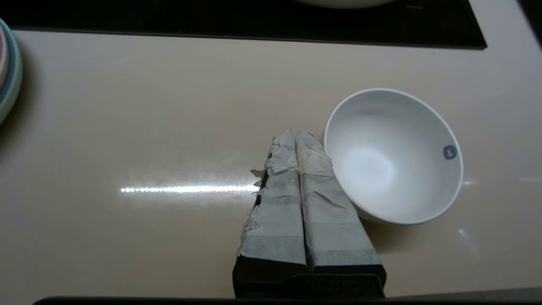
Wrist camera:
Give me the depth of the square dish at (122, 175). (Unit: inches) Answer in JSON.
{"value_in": null}
Where in the image do you see any dish, and how far from the camera (in inches)? Answer in JSON.
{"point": [394, 156], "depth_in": 10.5}
